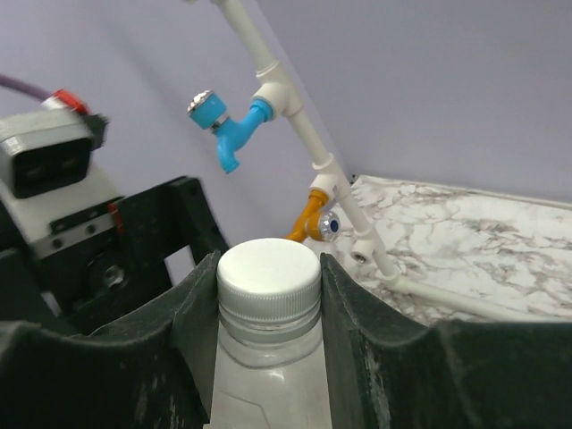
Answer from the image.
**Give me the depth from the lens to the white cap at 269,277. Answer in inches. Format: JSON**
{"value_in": 4.9}

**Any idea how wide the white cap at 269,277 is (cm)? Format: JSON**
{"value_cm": 3.6}

